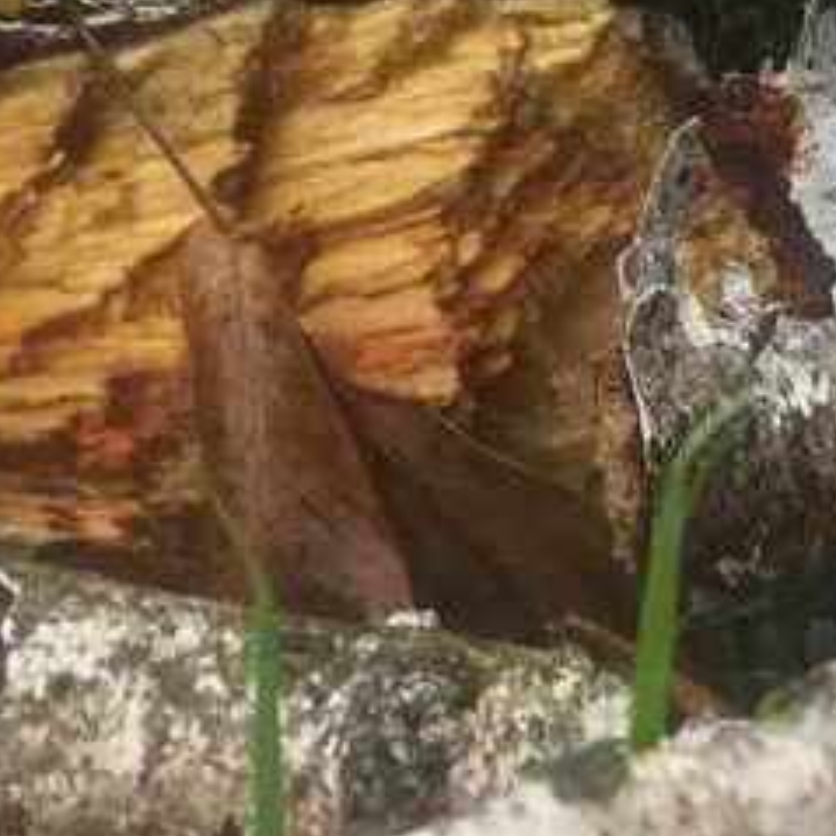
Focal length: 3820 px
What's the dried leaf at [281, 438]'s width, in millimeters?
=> 31 mm.
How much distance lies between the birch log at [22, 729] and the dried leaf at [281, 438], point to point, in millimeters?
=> 89 mm.
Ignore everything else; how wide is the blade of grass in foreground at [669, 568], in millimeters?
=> 6 mm.
